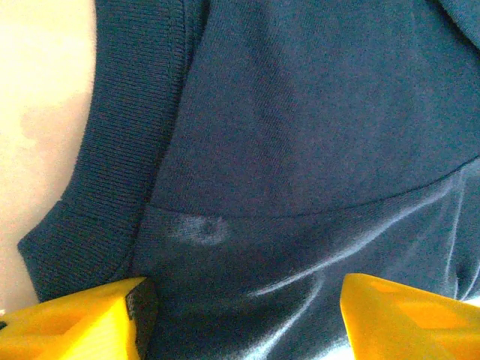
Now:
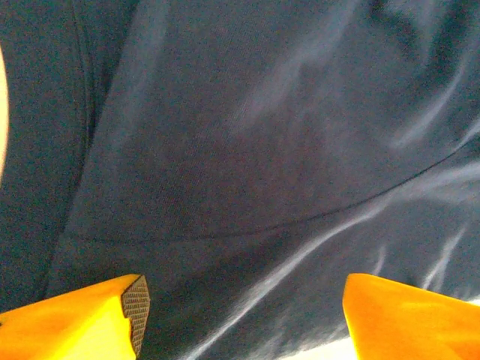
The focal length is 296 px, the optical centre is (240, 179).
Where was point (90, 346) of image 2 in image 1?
on the gripper
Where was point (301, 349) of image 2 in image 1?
out of view
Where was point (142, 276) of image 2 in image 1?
on the gripper
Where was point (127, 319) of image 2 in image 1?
on the gripper
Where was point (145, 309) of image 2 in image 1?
on the gripper
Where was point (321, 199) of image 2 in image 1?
hidden
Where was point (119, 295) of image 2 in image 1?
on the gripper
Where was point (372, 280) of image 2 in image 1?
on the gripper
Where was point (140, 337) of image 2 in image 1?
on the gripper
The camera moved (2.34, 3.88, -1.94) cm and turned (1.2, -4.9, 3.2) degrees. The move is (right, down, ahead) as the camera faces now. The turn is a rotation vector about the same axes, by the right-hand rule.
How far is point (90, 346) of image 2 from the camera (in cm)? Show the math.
Match in image 1: it moves with the camera, so can't triangulate
Depth by eye ≈ 6.2 cm
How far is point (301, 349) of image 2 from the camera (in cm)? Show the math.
Match in image 1: out of view, so can't triangulate
Depth by eye ≈ 14.4 cm
